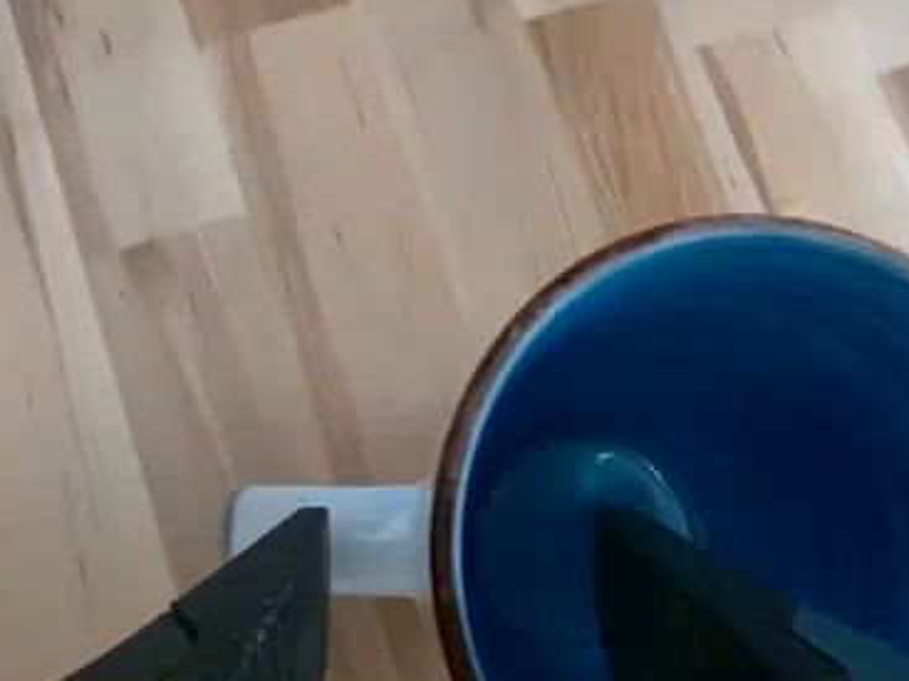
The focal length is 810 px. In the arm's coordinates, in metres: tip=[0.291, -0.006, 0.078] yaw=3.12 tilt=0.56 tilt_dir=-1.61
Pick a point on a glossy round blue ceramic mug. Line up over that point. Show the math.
Glossy round blue ceramic mug: at (754, 380)
Going straight down, the gripper lands at: (469, 538)
Error right in the image ≈ 0.055 m
Error up in the image ≈ 0.029 m
Image right, in the arm's axes = (cos(yaw), sin(yaw)) = (cos(3.12), sin(3.12)) = (-1.000, 0.022)
Image up, in the arm's axes = (-sin(yaw), cos(yaw)) = (-0.022, -1.000)
Move = error right × image right + error up × image up = 0.055 × (-1.000, 0.022) + 0.029 × (-0.022, -1.000) = (-0.056, -0.028) m
New position = tip + move = (0.291, -0.006) + (-0.056, -0.028) = (0.235, -0.034) m
Length of the move = √((-0.056)² + (-0.028)²) = 0.063 m
Lined up before the move (within 0.02 m)? 0.063 ≥ 0.02, so no
